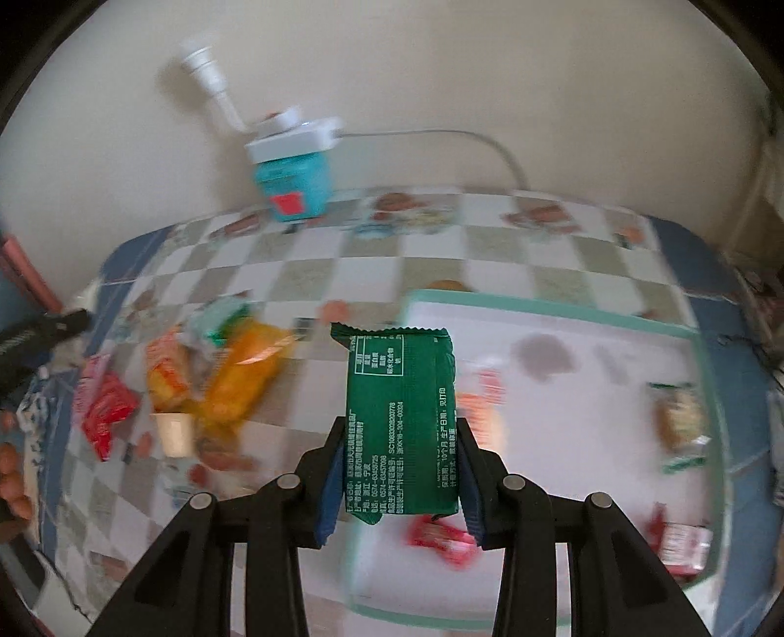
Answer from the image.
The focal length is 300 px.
<question>Held up as a printed transparency and seen from its printed side, which side of the dark green snack packet near (402, 426) would the orange packet near (244, 382) be on, left or right?</question>
<answer>left</answer>
<question>If they were exactly equal in size, which would fill more of the frame: the orange packet near (244, 382) or the dark green snack packet near (402, 426)?</question>
<answer>the dark green snack packet</answer>
<question>Sweeping across the image from its right edge, which of the dark green snack packet near (402, 426) or the orange packet near (244, 382) would the gripper draw level with first?</question>
<answer>the dark green snack packet</answer>
<question>Suppose the lens is sharp at the distance of the orange packet near (244, 382). Is the dark green snack packet near (402, 426) blurry from being in front of the focus or behind the focus?</question>
<answer>in front of the focus</answer>
